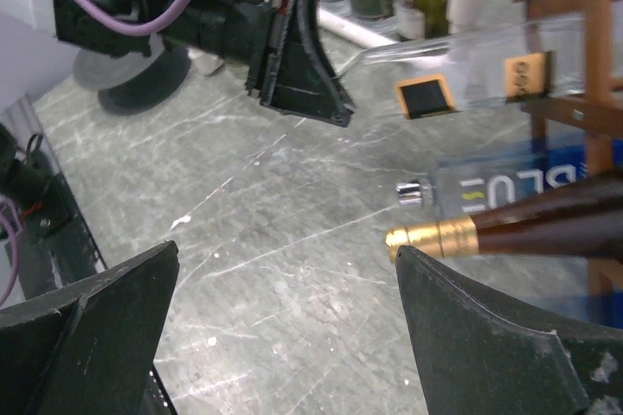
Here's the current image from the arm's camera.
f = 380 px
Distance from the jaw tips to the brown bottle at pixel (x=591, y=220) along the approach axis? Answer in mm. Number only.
68
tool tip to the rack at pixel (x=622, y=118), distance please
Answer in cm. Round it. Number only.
24
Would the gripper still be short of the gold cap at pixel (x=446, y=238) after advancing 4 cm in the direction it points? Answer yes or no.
yes
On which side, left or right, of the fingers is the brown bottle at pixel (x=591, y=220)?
right
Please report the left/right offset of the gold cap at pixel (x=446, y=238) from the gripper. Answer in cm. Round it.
right 11
